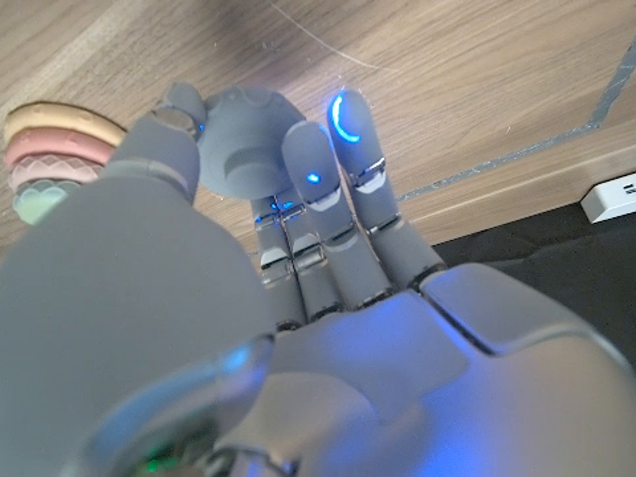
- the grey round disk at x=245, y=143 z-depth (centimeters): 13.1
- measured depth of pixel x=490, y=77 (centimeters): 26.7
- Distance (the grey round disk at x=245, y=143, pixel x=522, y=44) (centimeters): 25.1
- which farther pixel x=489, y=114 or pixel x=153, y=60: pixel x=489, y=114
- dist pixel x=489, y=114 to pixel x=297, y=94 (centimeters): 20.4
